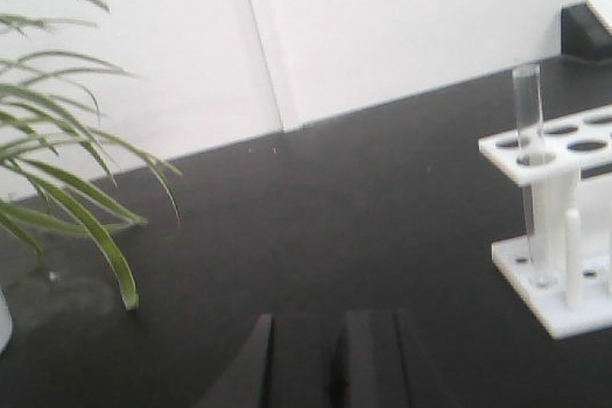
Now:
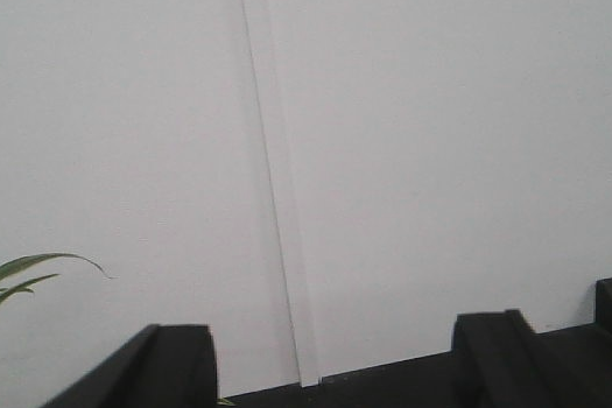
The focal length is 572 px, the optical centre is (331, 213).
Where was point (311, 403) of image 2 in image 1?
[293, 136]
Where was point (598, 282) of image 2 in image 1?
[563, 9]
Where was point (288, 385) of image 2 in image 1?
[271, 132]
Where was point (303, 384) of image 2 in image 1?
[285, 129]
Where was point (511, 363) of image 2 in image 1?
on the gripper
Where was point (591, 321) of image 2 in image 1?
[557, 51]
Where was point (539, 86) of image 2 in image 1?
out of view
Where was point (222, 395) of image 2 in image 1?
[211, 147]
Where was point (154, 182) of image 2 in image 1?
out of view
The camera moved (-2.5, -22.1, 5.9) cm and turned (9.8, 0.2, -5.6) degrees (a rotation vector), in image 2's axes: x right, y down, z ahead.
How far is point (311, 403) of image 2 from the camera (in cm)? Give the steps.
Same point in image 1: (293, 136)
Lens distortion: small
Corrected for the turn = (293, 136) rotated by (-9.8, -0.2, 5.6) degrees = (294, 231)
Parallax in y = 231 - 403 = -172 px
Pixels from centre = 231 - 213 = 18 px
Depth = (focal length · move down - pixels from centre · move ahead) / parallax = (572 · (-22.1) - 18 · 5.9) / (-172) = (-12641.2 - 106.2) / (-172) = -12747.4 / (-172) = 74.1 cm
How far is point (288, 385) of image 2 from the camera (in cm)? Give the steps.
Same point in image 1: (271, 132)
Lens distortion: small
Corrected for the turn = (271, 132) rotated by (-9.8, -0.2, 5.6) degrees = (273, 225)
Parallax in y = 225 - 385 = -160 px
Pixels from centre = 225 - 213 = 12 px
Depth = (focal length · move down - pixels from centre · move ahead) / parallax = (572 · (-22.1) - 12 · 5.9) / (-160) = (-12641.2 - 70.8) / (-160) = -12712 / (-160) = 79.5 cm
